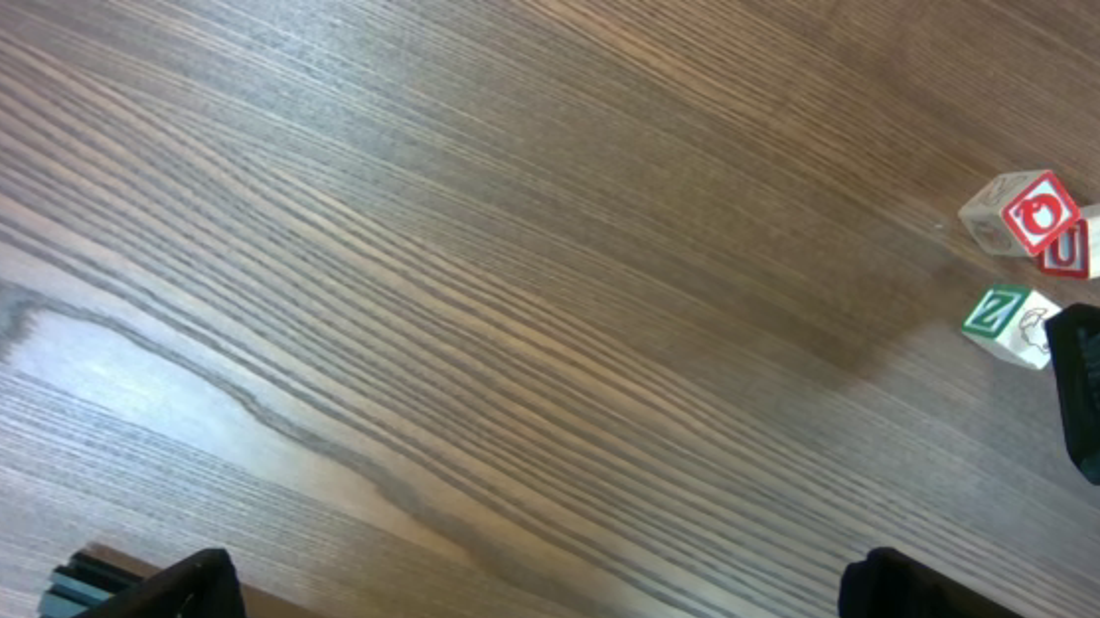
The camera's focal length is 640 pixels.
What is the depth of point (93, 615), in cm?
7.1
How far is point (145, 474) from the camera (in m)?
0.34
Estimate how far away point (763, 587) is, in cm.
36.6
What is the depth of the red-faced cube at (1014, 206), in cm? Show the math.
Actual size ≈ 4.1 cm
Edge pixels: (992, 180), (1046, 246)
Size in pixels = √((1046 − 992)² + (246 − 180)²) = 85 px
Distance = focal length × actual size ÷ size in pixels = 640 × 4.1 ÷ 85 = 30.9 cm
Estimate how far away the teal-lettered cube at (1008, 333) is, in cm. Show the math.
Actual size ≈ 3.6 cm
Edge pixels: (1000, 359), (1024, 288)
Size in pixels = √((1024 − 1000)² + (359 − 288)²) = 75 px
Distance = focal length × actual size ÷ size in pixels = 640 × 3.6 ÷ 75 = 30.7 cm
